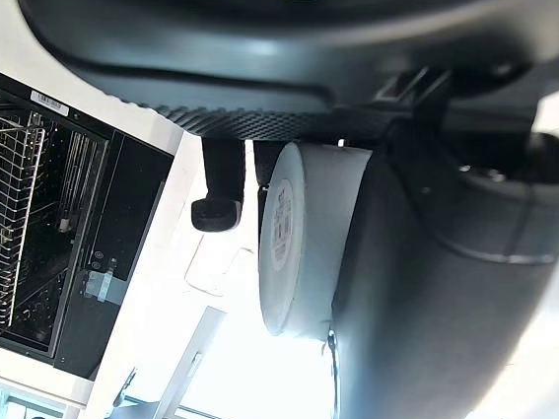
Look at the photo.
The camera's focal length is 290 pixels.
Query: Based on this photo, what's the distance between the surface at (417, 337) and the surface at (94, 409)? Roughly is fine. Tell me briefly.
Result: Somewhere around 35 in.
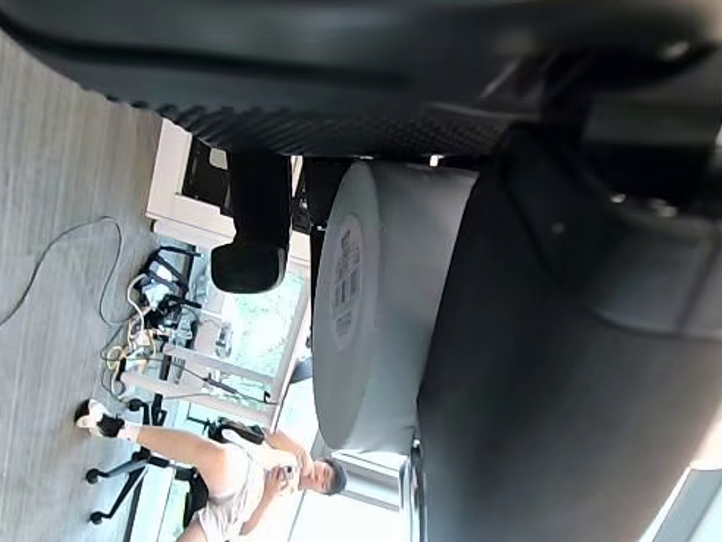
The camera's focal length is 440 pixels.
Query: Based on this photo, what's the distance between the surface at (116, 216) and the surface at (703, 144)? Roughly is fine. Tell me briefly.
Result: Somewhere around 69 in.
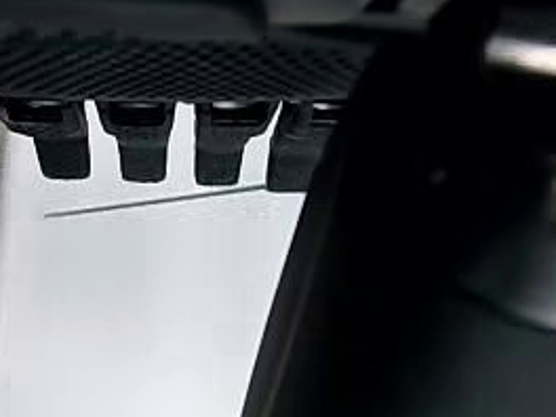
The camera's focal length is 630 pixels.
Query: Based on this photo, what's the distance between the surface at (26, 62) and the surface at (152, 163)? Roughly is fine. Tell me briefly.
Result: Somewhere around 3 in.
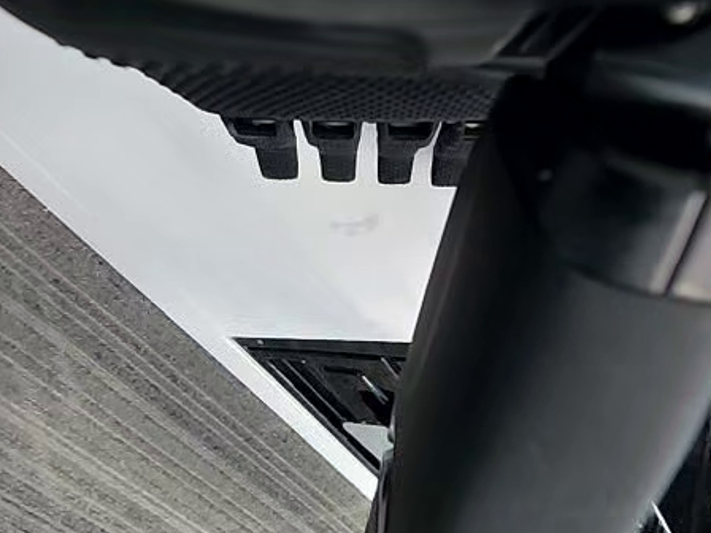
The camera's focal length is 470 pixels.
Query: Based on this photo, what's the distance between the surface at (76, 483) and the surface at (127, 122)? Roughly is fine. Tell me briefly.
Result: Somewhere around 18 in.
